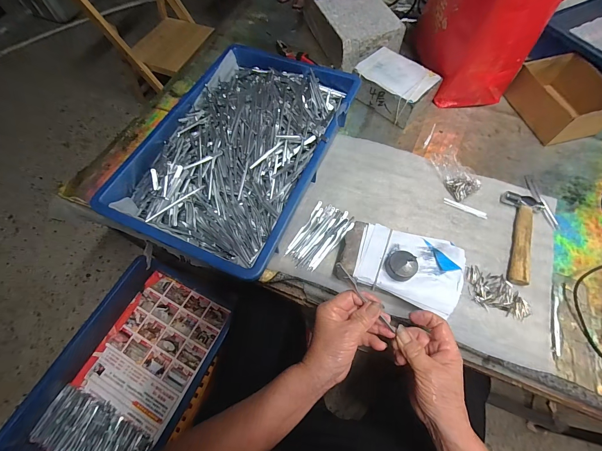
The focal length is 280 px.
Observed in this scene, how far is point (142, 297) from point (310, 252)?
18.78 inches

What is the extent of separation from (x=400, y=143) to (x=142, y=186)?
0.471 m

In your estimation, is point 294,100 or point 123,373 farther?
point 123,373

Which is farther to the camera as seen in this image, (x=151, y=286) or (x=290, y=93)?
(x=151, y=286)

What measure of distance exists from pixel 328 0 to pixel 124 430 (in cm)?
98.5

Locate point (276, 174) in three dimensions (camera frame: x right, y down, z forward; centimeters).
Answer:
(-4.1, -8.3, 46.1)

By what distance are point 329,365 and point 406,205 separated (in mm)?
303

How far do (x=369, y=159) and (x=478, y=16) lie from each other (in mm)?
263

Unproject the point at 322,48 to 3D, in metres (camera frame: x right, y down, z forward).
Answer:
(0.050, -0.409, 0.649)

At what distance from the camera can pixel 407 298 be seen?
0.380 meters

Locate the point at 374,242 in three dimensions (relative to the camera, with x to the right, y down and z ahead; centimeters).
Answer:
(10.8, 2.6, 41.4)

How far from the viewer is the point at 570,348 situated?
381mm

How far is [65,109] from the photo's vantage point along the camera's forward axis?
1154 millimetres

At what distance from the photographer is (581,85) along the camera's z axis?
1.739 ft

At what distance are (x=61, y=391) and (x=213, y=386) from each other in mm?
316

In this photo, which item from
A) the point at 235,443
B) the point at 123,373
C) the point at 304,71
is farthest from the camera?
the point at 123,373

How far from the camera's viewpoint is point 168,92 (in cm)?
60.8

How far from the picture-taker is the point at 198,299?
68.0cm

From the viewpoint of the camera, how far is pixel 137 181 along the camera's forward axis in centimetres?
46.6

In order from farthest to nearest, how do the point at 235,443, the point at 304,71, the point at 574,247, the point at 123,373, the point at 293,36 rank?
the point at 293,36 > the point at 123,373 > the point at 304,71 > the point at 574,247 > the point at 235,443

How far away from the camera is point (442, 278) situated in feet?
1.262

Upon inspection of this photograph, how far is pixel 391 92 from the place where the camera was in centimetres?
52.1
